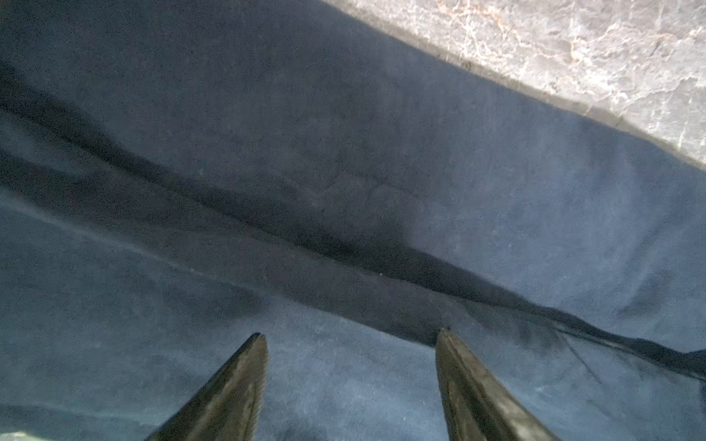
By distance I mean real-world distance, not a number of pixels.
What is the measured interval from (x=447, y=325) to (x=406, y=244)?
39mm

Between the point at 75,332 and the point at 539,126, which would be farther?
the point at 539,126

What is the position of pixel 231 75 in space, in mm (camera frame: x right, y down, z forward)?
(-51, -55, 105)

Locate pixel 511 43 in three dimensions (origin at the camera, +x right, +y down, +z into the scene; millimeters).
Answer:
(79, -79, 121)

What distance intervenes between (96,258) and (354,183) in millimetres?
110

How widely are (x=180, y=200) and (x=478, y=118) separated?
0.471 feet

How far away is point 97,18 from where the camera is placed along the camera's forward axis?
0.305ft

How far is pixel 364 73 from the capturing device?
0.119m

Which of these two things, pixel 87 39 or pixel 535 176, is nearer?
pixel 87 39

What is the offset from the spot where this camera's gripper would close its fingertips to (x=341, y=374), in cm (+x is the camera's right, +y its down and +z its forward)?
(-0.4, 1.9, 2.1)

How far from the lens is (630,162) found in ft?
0.430

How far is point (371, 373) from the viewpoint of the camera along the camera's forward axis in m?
0.116

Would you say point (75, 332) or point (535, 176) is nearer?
point (75, 332)

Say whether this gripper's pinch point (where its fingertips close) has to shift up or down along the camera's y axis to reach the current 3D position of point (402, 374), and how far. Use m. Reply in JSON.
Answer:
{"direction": "down", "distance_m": 0.020}

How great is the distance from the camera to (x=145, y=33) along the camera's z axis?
0.097 m

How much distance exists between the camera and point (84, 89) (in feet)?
0.316

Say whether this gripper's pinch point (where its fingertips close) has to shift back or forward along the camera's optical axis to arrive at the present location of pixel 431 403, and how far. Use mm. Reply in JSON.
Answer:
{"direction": "forward", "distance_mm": 25}

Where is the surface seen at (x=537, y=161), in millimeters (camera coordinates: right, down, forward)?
(96, -26, 128)

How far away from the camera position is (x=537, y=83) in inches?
4.92

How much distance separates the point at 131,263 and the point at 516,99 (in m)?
0.190

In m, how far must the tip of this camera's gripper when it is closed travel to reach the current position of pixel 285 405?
0.049

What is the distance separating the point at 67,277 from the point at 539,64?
0.744 feet

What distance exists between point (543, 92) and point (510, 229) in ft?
0.221

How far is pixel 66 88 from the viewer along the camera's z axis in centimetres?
9.5

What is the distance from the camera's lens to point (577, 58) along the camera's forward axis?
126 millimetres
